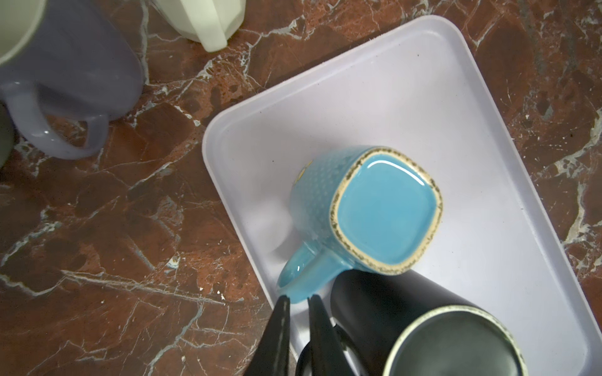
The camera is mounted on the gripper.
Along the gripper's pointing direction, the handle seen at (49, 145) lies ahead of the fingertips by 6.2 cm.
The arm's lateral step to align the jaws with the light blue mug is 3.2 cm to the right.
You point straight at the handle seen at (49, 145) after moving 14.7 cm to the left and 5.2 cm up.
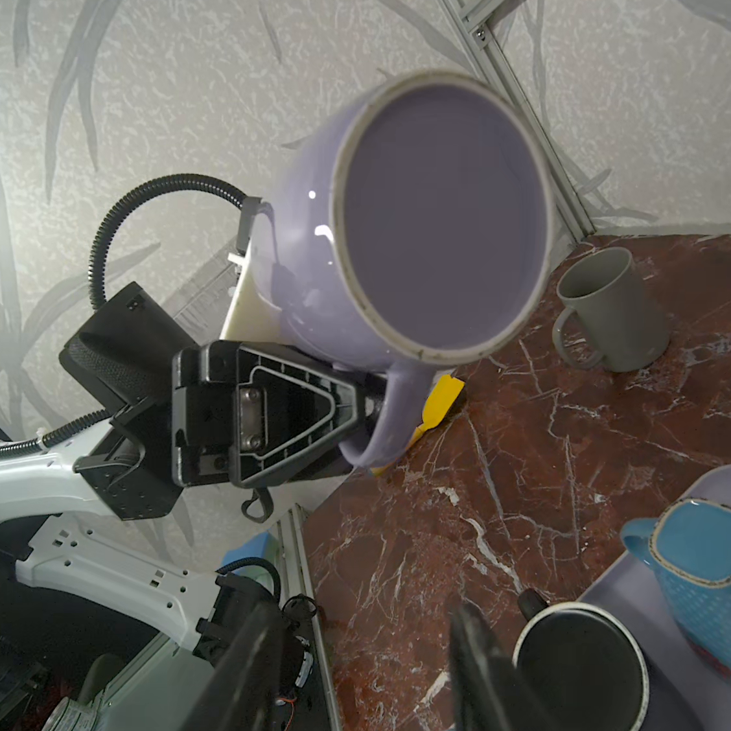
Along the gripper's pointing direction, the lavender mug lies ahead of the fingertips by 5.9 cm.
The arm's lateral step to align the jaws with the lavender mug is 1.4 cm to the right.
